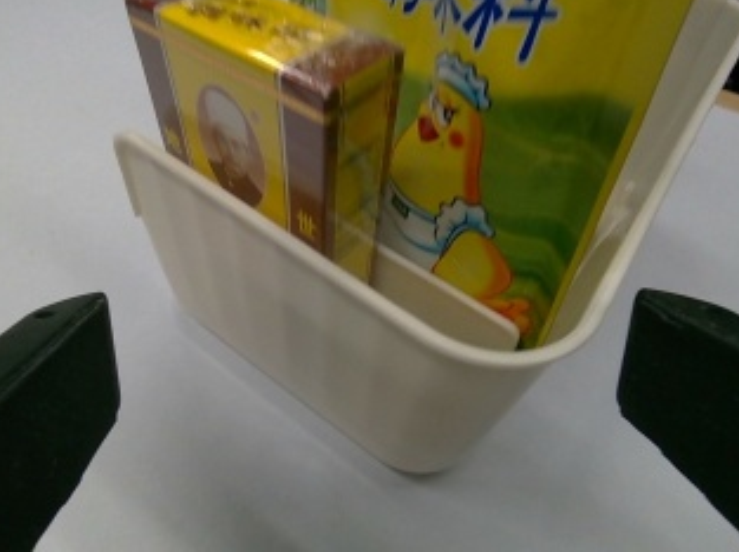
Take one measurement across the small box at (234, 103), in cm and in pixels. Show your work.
Actual size ≈ 6.1 cm
Endpoints: (145, 68), (386, 164)
Apparent size = √((386 - 145)² + (164 - 68)²) = 259 px
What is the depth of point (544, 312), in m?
0.125
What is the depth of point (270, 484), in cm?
16.6
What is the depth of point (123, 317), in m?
0.205
